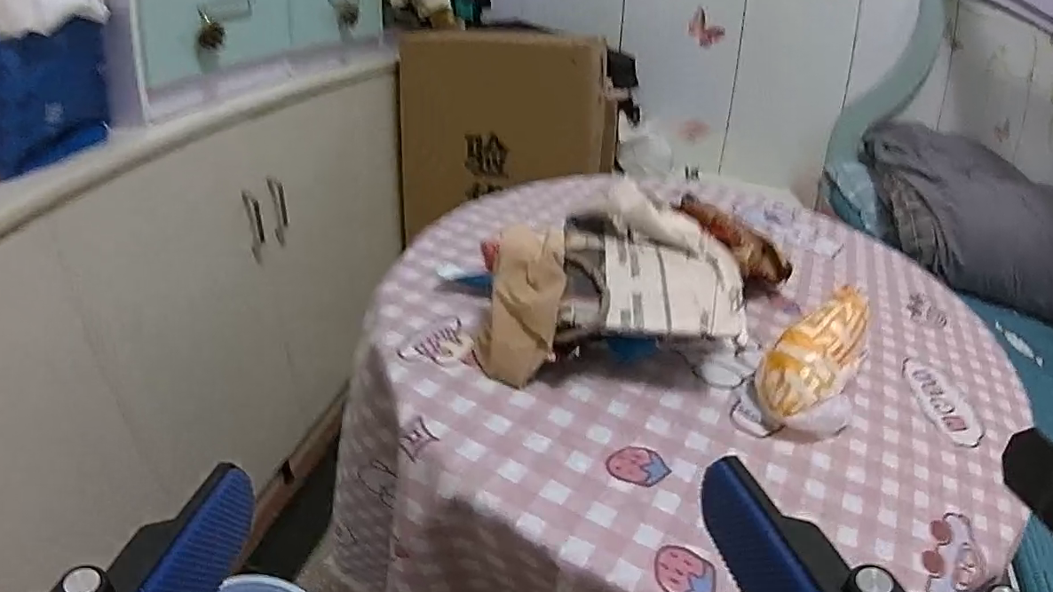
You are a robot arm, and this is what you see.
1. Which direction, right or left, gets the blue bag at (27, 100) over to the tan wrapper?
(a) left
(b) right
(b)
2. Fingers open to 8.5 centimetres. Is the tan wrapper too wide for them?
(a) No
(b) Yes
(a)
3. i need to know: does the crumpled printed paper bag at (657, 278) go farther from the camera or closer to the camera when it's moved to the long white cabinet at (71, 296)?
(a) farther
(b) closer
(a)
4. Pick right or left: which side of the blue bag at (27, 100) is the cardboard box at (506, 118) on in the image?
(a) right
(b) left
(a)
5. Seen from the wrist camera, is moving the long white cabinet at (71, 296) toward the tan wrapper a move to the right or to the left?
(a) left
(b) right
(b)
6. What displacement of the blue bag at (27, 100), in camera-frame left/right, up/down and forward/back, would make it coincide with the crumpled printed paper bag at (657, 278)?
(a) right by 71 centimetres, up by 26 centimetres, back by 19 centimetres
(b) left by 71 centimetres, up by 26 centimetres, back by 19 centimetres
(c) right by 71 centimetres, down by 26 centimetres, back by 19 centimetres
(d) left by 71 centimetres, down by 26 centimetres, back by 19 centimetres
(c)
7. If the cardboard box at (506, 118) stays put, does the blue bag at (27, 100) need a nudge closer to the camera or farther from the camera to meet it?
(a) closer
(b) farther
(b)
